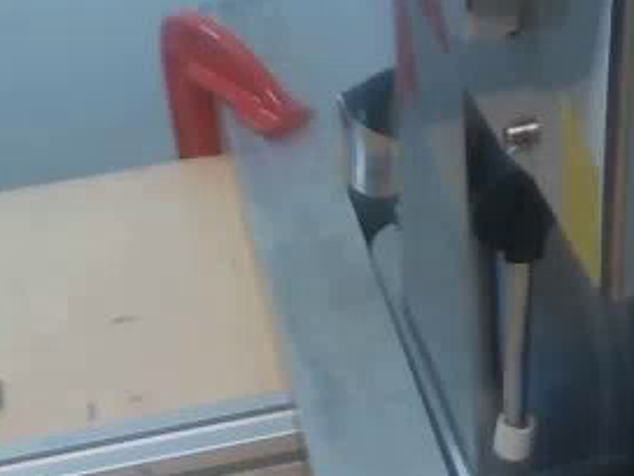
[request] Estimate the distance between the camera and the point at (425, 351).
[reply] I'd say 0.585 m.
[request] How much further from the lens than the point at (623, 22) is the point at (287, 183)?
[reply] Estimated 0.402 m.
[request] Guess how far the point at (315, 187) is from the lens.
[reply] It's 0.698 m away.
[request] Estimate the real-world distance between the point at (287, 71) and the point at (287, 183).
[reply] Approximately 0.092 m.
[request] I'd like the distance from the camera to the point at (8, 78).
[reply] Somewhere near 0.965 m.
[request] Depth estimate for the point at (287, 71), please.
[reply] Roughly 0.772 m.
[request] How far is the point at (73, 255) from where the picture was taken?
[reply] 0.747 m.
